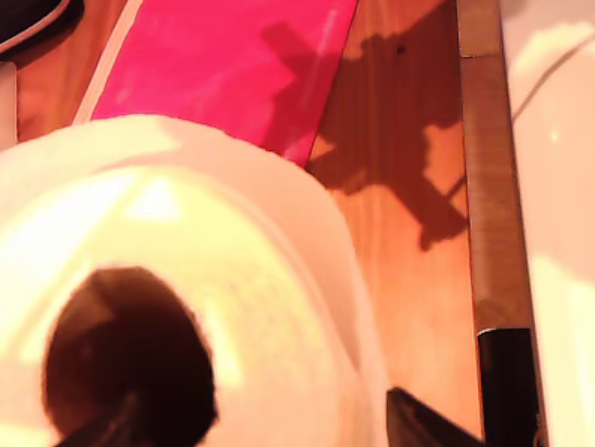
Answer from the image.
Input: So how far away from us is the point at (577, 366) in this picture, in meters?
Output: 0.331
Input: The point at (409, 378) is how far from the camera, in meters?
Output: 0.340
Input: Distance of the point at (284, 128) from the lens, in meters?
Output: 0.425
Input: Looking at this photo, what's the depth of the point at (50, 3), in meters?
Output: 0.486
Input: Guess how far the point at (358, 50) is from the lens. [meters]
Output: 0.445
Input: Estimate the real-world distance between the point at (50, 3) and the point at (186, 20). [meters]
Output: 0.100
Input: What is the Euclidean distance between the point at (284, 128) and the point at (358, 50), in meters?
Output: 0.072
